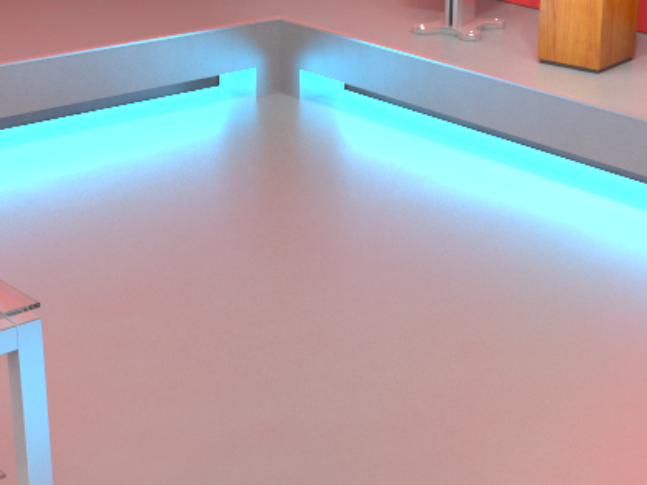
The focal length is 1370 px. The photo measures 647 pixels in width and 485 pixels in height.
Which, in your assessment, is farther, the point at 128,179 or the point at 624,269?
the point at 128,179

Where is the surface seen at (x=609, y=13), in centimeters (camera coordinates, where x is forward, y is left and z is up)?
(379, -80, 65)

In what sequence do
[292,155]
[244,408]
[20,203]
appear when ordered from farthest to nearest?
[292,155] > [20,203] > [244,408]

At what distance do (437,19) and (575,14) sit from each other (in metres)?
0.73

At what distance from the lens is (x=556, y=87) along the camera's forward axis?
3686 mm

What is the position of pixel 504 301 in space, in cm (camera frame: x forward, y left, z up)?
(298, -39, -13)

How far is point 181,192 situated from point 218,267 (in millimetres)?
525

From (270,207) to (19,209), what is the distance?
619 mm

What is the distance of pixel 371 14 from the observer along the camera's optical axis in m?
4.51

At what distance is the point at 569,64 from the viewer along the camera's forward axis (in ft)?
12.7

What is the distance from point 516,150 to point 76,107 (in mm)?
1357

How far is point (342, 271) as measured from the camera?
314 centimetres

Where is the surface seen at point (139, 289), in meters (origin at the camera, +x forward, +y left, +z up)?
(3.05, 0.40, -0.10)

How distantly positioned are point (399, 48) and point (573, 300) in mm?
1332

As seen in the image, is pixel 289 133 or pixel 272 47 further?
pixel 272 47

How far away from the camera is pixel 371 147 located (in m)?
3.99

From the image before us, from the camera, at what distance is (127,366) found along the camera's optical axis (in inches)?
107

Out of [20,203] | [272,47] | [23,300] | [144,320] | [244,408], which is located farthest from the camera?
[272,47]

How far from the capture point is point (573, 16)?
3.81m

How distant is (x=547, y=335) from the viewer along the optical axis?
2.81 metres

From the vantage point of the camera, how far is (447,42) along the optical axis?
4157 millimetres

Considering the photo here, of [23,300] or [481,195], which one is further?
[481,195]

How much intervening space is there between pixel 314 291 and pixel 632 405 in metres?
0.80
